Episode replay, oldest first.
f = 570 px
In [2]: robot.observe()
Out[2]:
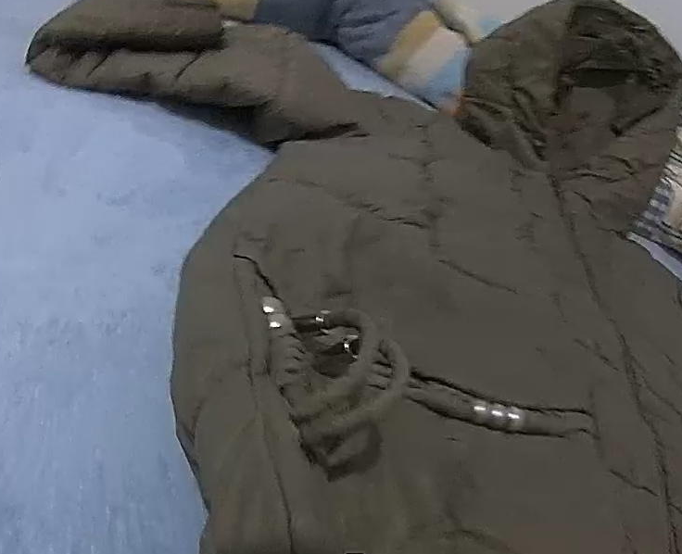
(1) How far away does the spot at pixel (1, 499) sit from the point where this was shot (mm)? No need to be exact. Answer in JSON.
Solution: {"answer_mm": 141}
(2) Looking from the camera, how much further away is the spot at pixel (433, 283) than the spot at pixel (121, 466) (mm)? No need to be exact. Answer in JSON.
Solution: {"answer_mm": 100}
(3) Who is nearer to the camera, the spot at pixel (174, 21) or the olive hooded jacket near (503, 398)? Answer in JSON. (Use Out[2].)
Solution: {"answer": "olive hooded jacket near (503, 398)"}
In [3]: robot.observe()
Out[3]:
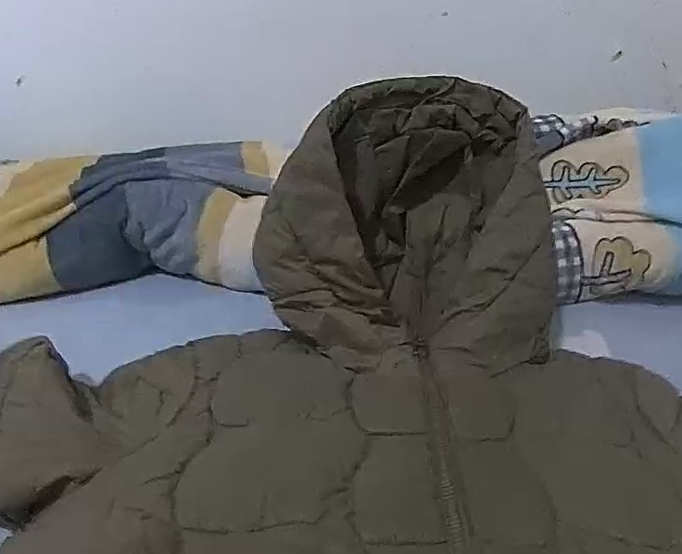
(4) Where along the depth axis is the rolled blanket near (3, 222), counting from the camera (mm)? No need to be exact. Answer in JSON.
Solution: {"answer_mm": 576}
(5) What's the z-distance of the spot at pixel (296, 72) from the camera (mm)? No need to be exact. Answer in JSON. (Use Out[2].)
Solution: {"answer_mm": 394}
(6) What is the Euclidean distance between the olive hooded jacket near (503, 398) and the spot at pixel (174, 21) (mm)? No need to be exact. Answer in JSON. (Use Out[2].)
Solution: {"answer_mm": 351}
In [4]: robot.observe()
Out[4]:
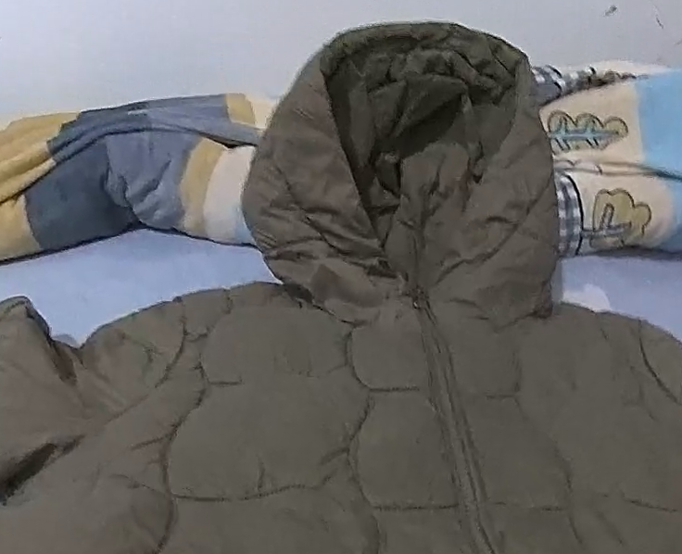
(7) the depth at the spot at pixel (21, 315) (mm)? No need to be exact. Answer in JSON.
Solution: {"answer_mm": 341}
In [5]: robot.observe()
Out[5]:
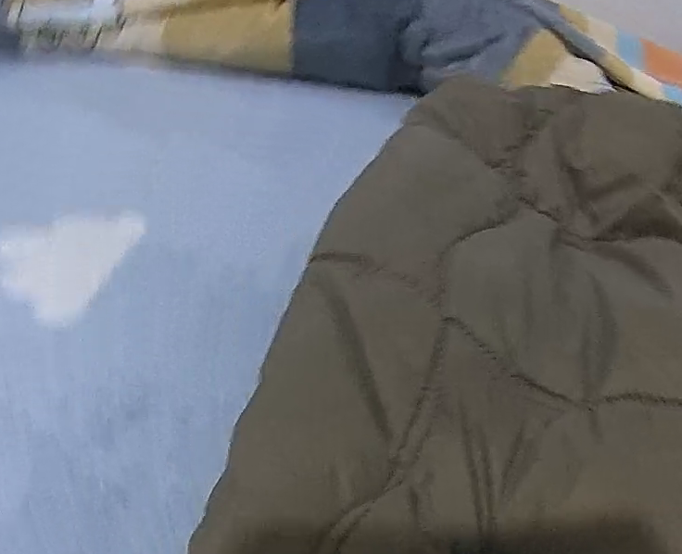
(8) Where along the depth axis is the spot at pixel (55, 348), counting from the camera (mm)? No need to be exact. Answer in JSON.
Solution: {"answer_mm": 208}
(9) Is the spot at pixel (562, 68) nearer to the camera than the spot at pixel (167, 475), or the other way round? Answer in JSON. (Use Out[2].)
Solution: {"answer": "spot at pixel (167, 475)"}
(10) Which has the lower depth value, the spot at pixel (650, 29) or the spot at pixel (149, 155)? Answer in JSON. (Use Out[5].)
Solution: {"answer": "spot at pixel (149, 155)"}
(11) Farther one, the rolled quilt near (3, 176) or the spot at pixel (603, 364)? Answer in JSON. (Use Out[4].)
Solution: {"answer": "rolled quilt near (3, 176)"}
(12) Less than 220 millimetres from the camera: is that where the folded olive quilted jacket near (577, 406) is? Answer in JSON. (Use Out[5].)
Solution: {"answer": true}
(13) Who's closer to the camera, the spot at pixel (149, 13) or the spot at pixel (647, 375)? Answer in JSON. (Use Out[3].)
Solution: {"answer": "spot at pixel (647, 375)"}
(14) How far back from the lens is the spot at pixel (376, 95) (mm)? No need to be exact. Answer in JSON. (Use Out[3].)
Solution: {"answer_mm": 482}
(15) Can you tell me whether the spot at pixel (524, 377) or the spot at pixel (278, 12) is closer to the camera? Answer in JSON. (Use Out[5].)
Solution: {"answer": "spot at pixel (524, 377)"}
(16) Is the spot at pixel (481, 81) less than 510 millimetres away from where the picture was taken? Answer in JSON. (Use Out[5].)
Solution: {"answer": true}
